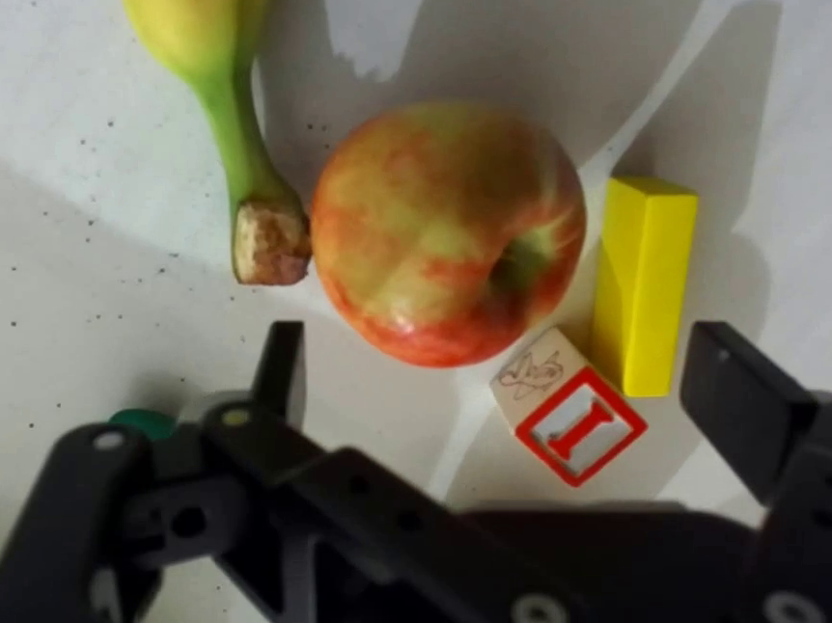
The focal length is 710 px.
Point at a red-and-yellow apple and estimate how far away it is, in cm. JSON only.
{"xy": [446, 233], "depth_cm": 15.2}
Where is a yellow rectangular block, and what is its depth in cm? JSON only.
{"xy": [643, 285], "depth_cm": 19.9}
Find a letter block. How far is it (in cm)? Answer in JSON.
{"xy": [577, 416], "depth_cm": 20.9}
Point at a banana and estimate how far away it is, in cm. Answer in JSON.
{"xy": [190, 5], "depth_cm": 16.6}
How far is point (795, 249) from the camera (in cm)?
22.7
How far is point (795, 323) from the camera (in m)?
0.235
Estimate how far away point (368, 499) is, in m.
0.089
